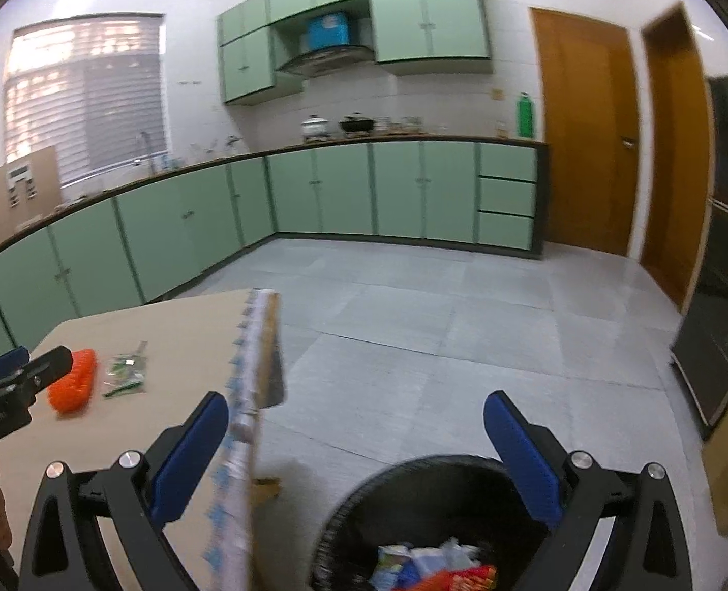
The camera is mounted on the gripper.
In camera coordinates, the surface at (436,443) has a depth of 75 cm.
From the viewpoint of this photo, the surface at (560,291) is 142 cm away.
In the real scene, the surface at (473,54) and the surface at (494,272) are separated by 142 cm, point to point.
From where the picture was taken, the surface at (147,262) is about 150 cm away.
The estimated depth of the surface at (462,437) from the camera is 75 cm.
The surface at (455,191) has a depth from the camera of 185 cm.
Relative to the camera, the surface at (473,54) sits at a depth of 144 cm.
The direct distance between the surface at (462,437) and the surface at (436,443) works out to 7 cm.
